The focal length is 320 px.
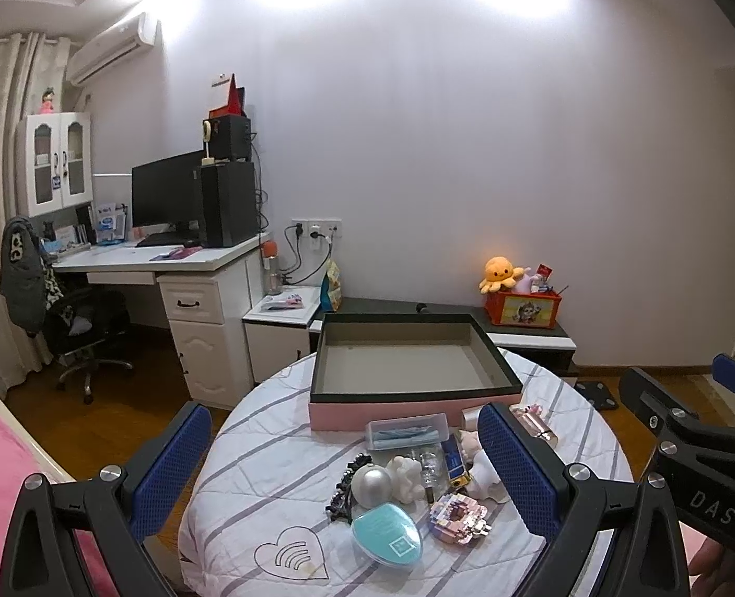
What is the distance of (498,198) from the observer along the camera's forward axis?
4.496 ft

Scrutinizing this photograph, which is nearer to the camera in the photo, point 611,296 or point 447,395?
point 447,395

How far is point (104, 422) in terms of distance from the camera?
109.7 centimetres

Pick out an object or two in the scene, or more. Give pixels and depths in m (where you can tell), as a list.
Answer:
- computer desk (156, 265): 1.091 m
- air conditioner (115, 46)
- plush toy (501, 273): 1.324 m

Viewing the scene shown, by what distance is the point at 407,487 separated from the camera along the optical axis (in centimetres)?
27.5

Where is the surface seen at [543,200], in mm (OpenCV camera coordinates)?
(856, -476, 1340)

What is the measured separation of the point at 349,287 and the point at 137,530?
1569 mm

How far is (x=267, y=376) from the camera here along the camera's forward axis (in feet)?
4.664

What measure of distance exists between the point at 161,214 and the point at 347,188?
99.1cm

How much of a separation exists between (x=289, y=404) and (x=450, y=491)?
0.811ft

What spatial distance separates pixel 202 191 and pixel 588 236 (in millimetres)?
1842

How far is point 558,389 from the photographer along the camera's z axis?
45.1 cm

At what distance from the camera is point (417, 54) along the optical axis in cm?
117.1

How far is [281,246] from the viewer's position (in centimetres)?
156.7

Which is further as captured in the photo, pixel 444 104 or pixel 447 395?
pixel 444 104

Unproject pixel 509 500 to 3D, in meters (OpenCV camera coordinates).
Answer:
(0.160, 0.216, 0.275)

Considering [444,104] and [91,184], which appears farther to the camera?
[91,184]

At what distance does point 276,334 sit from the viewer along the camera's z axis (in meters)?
1.322
